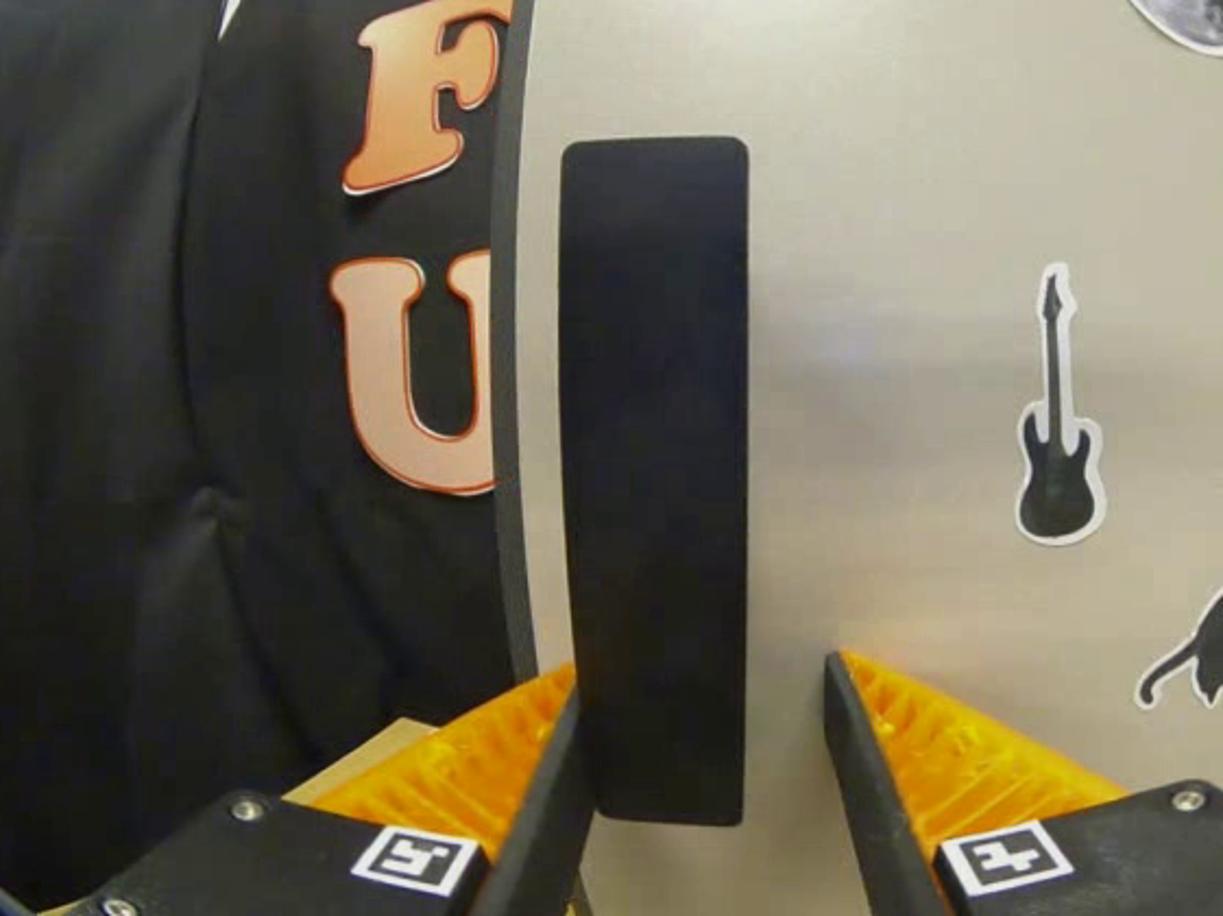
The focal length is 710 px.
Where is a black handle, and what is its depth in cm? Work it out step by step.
Location: (655, 472)
Edge pixels: (563, 481), (746, 481)
Size in pixels = 746 - 563 = 183 px
Actual size ≈ 3.2 cm
Depth = focal length * actual size / size in pixels = 710 * 3.2 / 183 = 12.4 cm
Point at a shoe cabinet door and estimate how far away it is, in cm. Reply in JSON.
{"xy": [1051, 212], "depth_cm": 13.8}
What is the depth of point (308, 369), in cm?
85.4
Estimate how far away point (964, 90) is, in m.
0.139
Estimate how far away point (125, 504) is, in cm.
72.5
